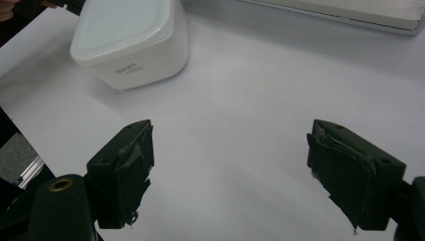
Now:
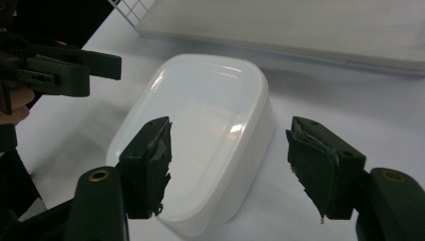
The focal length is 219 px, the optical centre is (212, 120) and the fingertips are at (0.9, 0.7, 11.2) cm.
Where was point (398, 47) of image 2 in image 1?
[395, 8]
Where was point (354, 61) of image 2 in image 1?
[355, 19]
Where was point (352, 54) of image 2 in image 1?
[356, 11]
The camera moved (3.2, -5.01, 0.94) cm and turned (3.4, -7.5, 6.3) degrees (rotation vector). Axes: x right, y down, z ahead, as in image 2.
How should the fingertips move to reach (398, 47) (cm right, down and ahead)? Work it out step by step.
Match in image 1: (395, 8)
Lens distortion: small
Corrected for the turn = (395, 8) rotated by (-3.4, 7.5, -6.3) degrees = (428, -11)
Parallax in y = -11 - 47 = -58 px
Pixels from centre = -11 - 120 = -131 px
Depth = (focal length · move down - pixels from centre · move ahead) / parallax = (219 · (-5.01) - (-131) · 0.94) / (-58) = (-1097.19 - (-123.14)) / (-58) = -974.05 / (-58) = 16.8 cm
Right of the camera ≈ 14.5 cm
Down from the camera ≈ -5.6 cm
Offset = (right, down, depth) - fingertips = (14.5, -5.6, 16.8) - (0.9, 0.7, 11.2) = (13.6, -6.3, 5.6) cm
Would the fingertips close on that exact spot? no
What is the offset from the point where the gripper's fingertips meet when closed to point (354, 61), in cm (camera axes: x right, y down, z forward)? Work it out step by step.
Match in image 1: (355, 19)
Lens distortion: small
Corrected for the turn = (355, 19) rotated by (-3.4, 7.5, -6.3) degrees = (382, 8)
Parallax in y = 8 - 61 = -53 px
Pixels from centre = 8 - 120 = -112 px
Depth = (focal length · move down - pixels from centre · move ahead) / parallax = (219 · (-5.01) - (-112) · 0.94) / (-53) = (-1097.19 - (-105.28)) / (-53) = -991.91 / (-53) = 18.7 cm
Right of the camera ≈ 12.3 cm
Down from the camera ≈ -5.1 cm
Offset = (right, down, depth) - fingertips = (12.3, -5.1, 18.7) - (0.9, 0.7, 11.2) = (11.4, -5.8, 7.5) cm
Would the fingertips close on that exact spot? no
